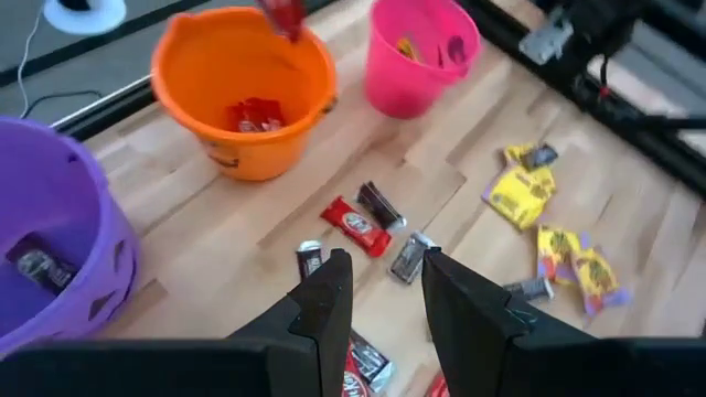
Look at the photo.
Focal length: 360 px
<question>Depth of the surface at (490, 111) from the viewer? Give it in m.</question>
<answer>0.566</answer>
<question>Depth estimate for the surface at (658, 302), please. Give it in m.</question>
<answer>0.474</answer>
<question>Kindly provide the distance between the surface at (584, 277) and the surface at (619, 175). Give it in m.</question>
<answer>0.223</answer>
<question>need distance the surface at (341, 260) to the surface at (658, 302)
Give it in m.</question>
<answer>0.569</answer>
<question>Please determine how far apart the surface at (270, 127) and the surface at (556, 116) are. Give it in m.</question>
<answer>0.473</answer>
